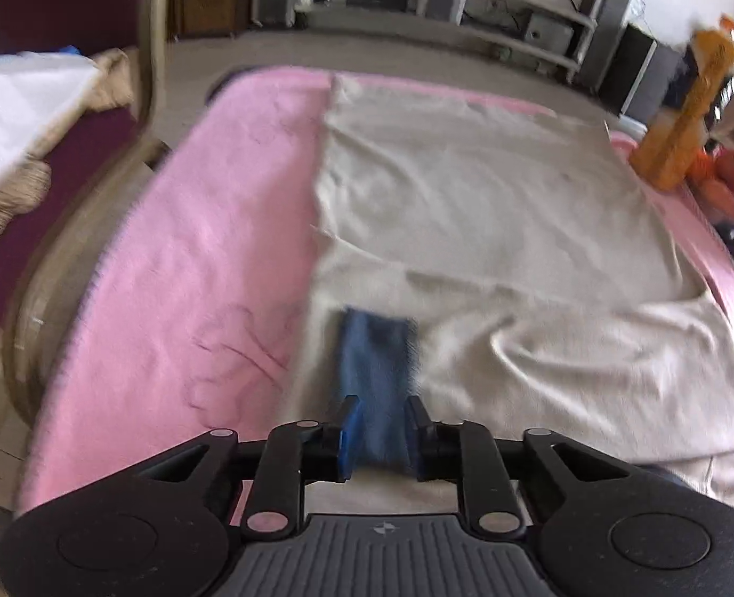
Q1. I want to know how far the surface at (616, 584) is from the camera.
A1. 0.037m

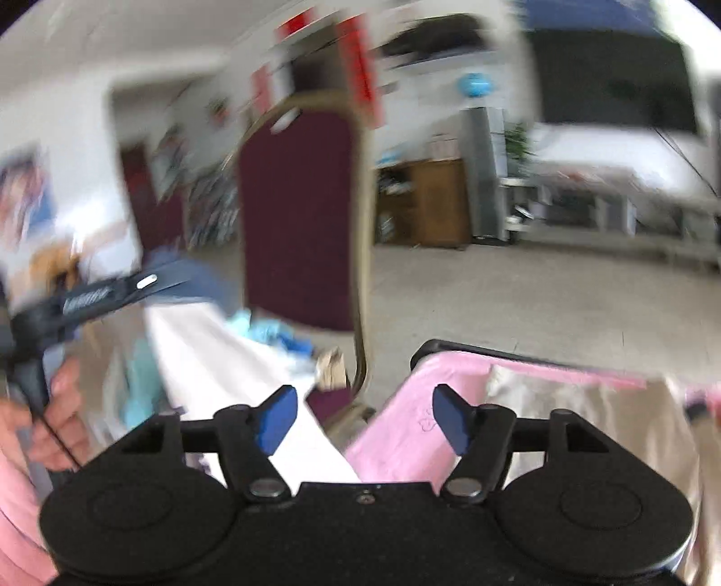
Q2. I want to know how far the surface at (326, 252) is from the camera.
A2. 0.602m

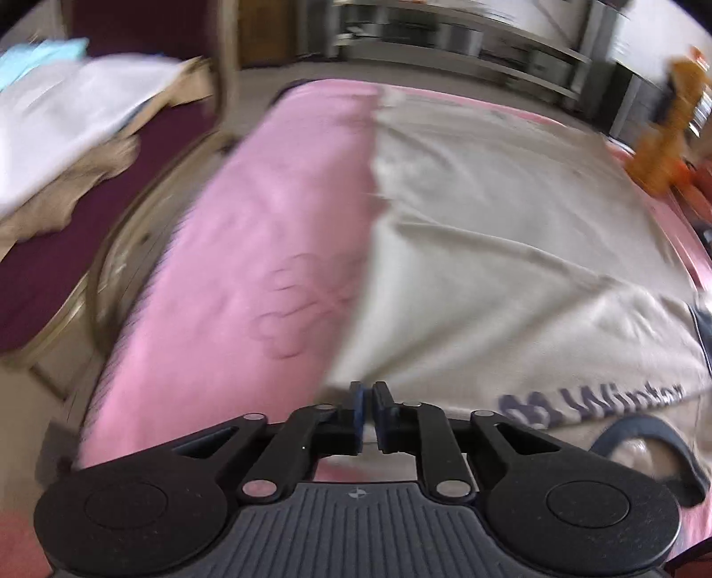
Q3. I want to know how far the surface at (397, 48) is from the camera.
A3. 1.641m

